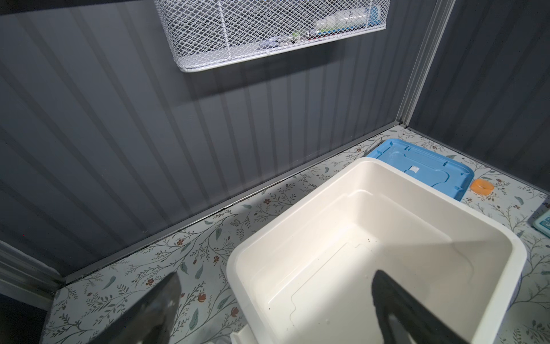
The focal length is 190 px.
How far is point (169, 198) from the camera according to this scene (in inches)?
19.37

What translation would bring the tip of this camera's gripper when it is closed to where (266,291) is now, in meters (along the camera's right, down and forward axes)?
(-0.016, 0.151, 0.255)

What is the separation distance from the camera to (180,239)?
48.1 cm

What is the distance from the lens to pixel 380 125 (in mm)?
786

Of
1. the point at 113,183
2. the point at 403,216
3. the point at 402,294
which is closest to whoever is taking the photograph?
the point at 402,294

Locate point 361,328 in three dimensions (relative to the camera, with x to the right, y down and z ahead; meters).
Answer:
(0.147, 0.249, 0.327)

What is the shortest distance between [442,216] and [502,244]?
68 millimetres

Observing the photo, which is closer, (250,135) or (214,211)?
(250,135)

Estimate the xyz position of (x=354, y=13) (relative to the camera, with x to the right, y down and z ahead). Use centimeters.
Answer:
(14.4, -27.0, 34.9)

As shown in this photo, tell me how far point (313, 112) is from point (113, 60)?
1.499 feet

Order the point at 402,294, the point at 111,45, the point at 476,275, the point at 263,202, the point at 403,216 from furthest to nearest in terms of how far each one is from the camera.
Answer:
1. the point at 263,202
2. the point at 403,216
3. the point at 111,45
4. the point at 476,275
5. the point at 402,294

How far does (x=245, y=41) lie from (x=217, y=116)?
0.639ft

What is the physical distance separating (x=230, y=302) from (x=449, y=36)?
92.2cm

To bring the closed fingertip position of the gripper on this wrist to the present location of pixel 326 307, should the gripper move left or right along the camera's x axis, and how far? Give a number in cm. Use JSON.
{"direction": "right", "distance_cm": 9.5}

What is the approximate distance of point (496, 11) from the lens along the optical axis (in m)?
0.503

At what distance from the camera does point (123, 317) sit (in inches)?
2.61

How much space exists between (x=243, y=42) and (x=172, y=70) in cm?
16.4

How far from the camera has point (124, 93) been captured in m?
0.337

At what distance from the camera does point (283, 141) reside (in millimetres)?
577

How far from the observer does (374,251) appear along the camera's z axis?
0.417 m

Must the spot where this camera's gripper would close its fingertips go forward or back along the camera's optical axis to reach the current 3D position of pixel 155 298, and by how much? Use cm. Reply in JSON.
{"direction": "back", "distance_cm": 1.9}

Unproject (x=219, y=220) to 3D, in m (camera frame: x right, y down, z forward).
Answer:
(-0.147, 0.121, 0.510)

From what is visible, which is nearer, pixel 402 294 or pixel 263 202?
pixel 402 294

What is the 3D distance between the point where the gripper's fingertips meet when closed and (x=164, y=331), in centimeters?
5.0

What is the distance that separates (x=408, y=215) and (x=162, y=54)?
1.681ft

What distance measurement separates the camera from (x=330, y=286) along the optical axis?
376 mm

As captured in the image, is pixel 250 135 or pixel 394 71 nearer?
pixel 250 135
